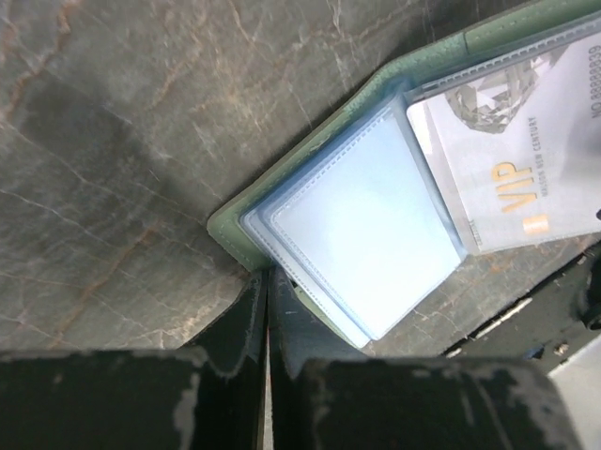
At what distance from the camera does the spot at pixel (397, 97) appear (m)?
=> about 0.129m
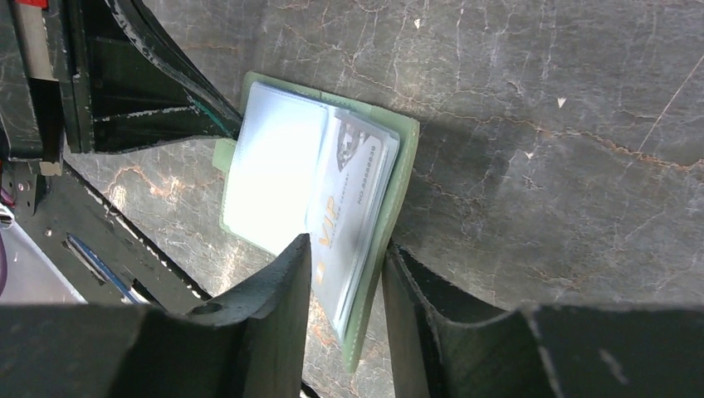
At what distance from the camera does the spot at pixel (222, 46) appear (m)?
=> about 0.225m
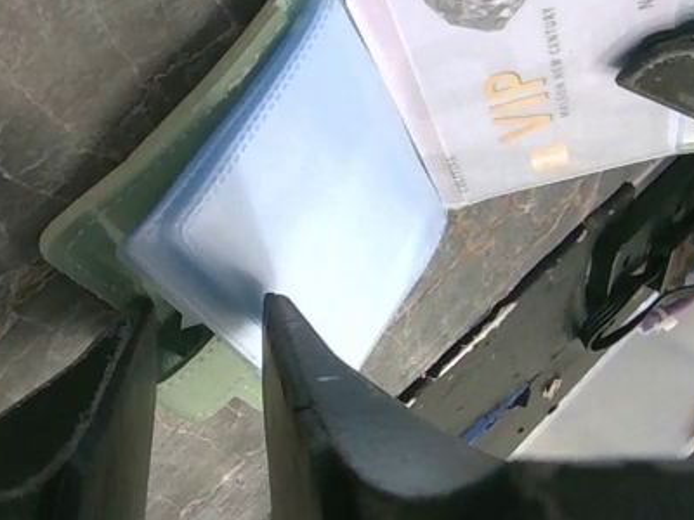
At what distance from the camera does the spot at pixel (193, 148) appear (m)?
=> about 0.127m
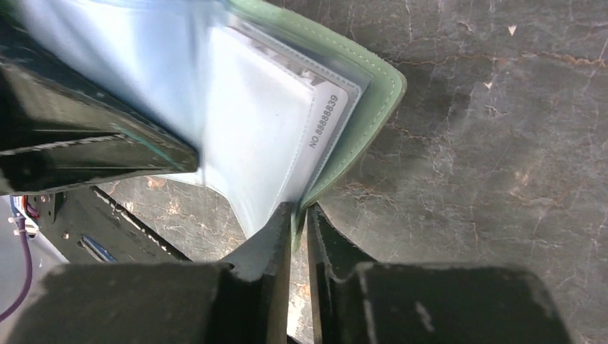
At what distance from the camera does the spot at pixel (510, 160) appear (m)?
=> about 0.140m
